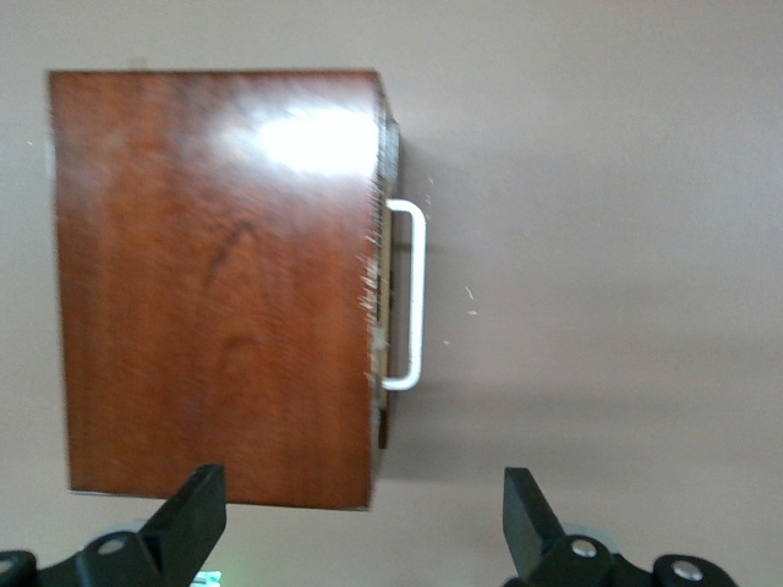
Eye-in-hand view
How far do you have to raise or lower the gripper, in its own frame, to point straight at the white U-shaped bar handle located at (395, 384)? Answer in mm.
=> Down: 38 millimeters.
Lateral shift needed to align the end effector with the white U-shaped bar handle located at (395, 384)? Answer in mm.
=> Right: 10 millimeters.
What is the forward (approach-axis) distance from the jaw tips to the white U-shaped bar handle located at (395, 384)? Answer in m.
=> 0.26 meters.
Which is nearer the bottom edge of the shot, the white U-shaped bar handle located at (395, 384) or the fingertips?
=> The fingertips.
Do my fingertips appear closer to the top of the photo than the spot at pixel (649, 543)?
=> Yes.
